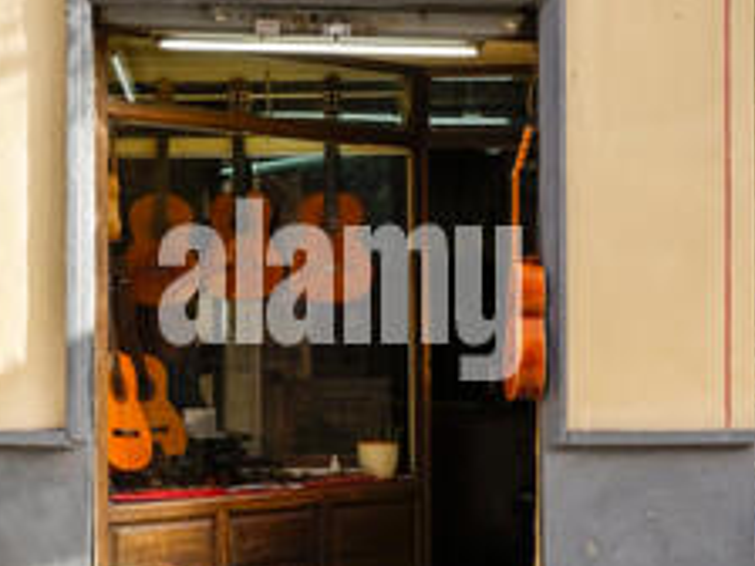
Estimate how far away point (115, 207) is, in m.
8.18
